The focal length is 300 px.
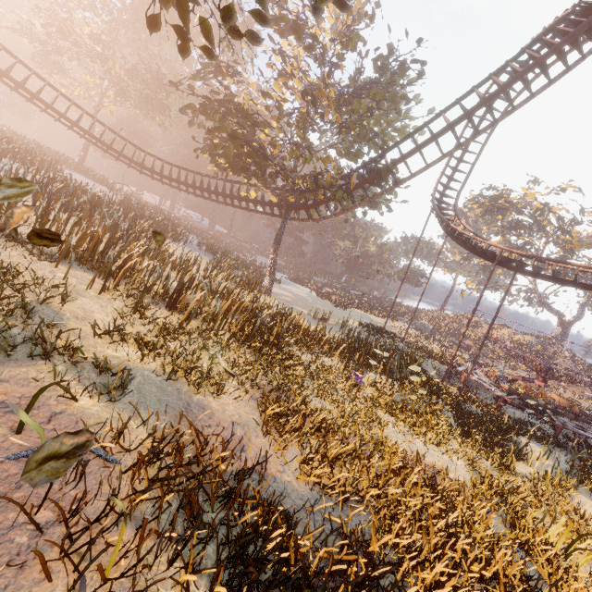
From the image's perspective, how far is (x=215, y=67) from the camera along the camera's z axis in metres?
19.6

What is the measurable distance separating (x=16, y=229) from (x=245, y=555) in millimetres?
4892

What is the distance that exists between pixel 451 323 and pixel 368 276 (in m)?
18.8

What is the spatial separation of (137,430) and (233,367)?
316 centimetres

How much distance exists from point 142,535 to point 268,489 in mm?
1930

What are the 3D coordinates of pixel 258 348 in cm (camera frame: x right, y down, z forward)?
(-115, 161, 912)

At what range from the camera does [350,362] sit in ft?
50.2

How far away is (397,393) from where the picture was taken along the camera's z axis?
1269 centimetres

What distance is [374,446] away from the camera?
22.9ft

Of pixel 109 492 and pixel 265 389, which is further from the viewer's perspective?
pixel 265 389

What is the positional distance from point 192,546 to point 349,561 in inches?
75.3

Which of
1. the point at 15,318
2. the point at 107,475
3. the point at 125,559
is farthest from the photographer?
the point at 15,318

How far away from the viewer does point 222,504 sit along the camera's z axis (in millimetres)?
3219

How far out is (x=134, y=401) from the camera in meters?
4.36

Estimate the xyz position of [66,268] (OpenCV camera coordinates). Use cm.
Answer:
(-605, -72, 779)

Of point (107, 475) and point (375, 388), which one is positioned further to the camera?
point (375, 388)

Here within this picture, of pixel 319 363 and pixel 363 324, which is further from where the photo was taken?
pixel 363 324

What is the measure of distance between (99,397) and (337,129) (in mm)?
24776

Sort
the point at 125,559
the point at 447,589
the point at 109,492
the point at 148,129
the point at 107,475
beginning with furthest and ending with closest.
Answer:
1. the point at 148,129
2. the point at 447,589
3. the point at 107,475
4. the point at 109,492
5. the point at 125,559

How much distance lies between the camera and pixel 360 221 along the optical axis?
7925 cm

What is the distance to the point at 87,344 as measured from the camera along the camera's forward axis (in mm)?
5117

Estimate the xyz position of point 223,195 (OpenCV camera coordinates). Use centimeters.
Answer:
(-629, -869, 2564)

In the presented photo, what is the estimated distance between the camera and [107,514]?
2572 millimetres
